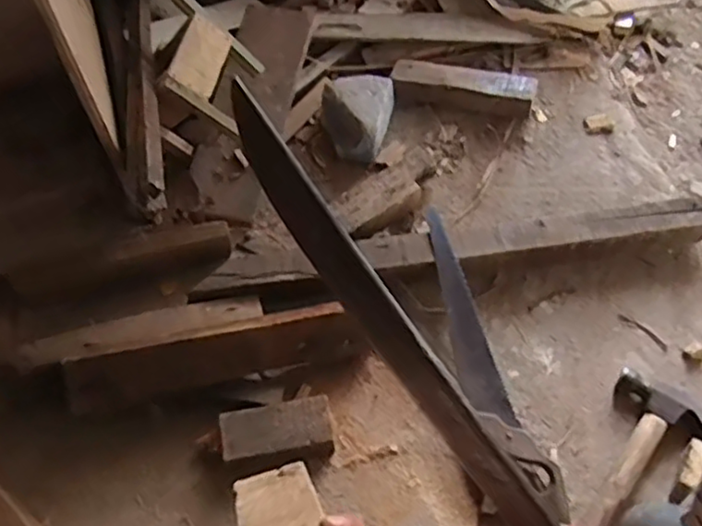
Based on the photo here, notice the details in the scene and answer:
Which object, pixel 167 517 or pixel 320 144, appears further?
pixel 320 144

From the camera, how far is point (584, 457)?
77.7cm

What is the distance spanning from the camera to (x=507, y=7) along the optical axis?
1.153m

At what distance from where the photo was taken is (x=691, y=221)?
2.904 ft

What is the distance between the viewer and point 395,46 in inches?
44.03

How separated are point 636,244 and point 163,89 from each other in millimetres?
677

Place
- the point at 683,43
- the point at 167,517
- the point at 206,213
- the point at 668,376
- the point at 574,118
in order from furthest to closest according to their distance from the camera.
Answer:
1. the point at 683,43
2. the point at 574,118
3. the point at 206,213
4. the point at 668,376
5. the point at 167,517

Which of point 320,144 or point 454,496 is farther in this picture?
point 320,144

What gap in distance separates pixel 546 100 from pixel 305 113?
0.402m

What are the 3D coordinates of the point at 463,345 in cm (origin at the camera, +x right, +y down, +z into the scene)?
(14.1, 10.4, 82.0)

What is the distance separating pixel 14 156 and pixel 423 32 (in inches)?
27.92

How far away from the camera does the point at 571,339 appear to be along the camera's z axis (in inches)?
33.86

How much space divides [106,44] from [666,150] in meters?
0.922

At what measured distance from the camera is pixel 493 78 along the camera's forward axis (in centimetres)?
107.0

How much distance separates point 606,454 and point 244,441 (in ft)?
1.397

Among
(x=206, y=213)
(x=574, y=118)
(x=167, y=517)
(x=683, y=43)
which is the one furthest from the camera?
(x=683, y=43)

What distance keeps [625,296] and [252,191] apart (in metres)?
0.551

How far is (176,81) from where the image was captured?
0.900 m

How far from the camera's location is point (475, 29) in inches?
44.72

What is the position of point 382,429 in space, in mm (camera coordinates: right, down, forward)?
(39, 203, 797)

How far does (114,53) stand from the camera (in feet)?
3.384

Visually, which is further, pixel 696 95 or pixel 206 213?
pixel 696 95

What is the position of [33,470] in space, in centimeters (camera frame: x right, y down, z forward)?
(-36.6, 23.9, 75.4)
